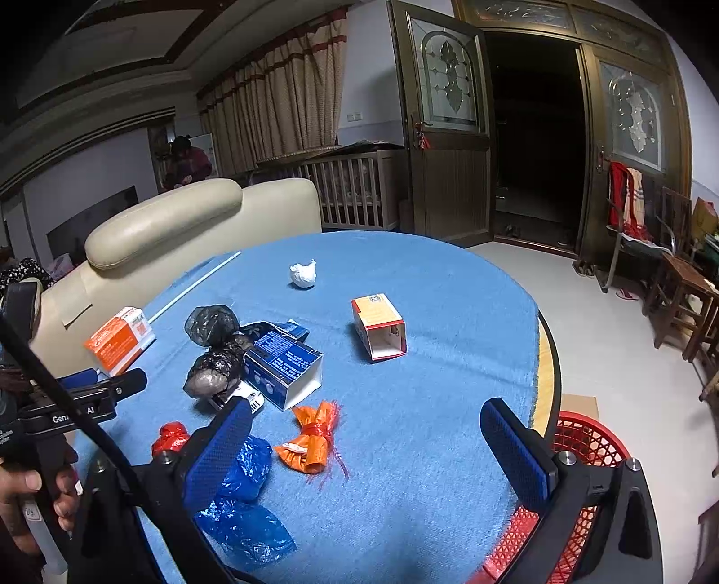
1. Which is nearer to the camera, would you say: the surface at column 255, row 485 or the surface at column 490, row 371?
The surface at column 255, row 485.
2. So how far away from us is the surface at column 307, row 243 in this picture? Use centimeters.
Around 75.7 cm.
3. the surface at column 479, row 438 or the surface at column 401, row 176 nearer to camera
The surface at column 479, row 438.
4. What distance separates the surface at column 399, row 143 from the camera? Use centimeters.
Around 221.1 cm.
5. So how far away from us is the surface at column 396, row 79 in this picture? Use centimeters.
Around 187.6 cm.
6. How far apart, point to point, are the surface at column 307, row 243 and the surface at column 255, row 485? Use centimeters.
Around 67.6 cm.
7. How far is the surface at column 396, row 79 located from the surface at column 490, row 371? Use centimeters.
Around 278.7 cm.
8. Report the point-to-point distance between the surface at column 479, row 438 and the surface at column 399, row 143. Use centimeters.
Around 264.7 cm.
